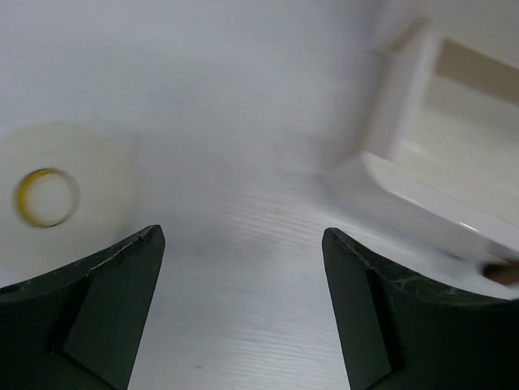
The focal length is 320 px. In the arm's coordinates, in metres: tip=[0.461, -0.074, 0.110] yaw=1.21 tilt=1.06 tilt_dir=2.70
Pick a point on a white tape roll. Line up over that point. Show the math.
White tape roll: pixel (69, 186)
Where the gripper would land: (229, 240)
Offset right in the picture: about -0.116 m
Offset up in the picture: about 0.036 m
Picture right, in the arm's axes = (cos(yaw), sin(yaw)) = (cos(1.21), sin(1.21)) = (0.353, 0.936)
Picture up, in the arm's axes = (-sin(yaw), cos(yaw)) = (-0.936, 0.353)
Move = offset right * picture right + offset up * picture up = -0.116 * (0.353, 0.936) + 0.036 * (-0.936, 0.353) = (-0.075, -0.096) m
Goal = tip + move = (0.461, -0.074) + (-0.075, -0.096) = (0.386, -0.170) m
Distance to move = sqrt((-0.075)^2 + (-0.096)^2) = 0.122 m
Lined up before moving (within 0.02 m)? 0.122 >= 0.02, so no
